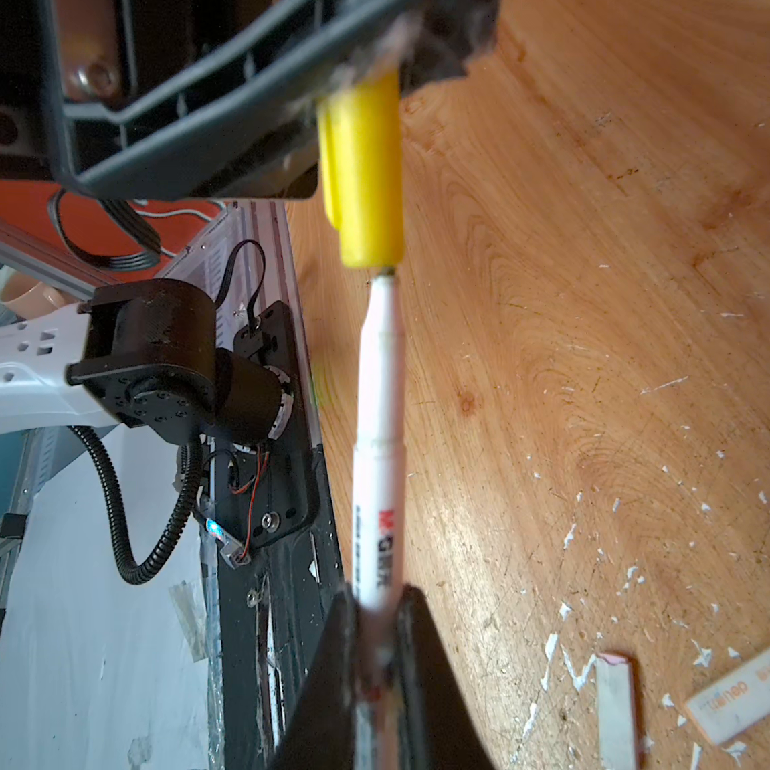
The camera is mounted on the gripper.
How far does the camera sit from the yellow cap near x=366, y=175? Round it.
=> It's roughly 7 centimetres from the lens.
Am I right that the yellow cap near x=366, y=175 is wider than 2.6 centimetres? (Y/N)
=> N
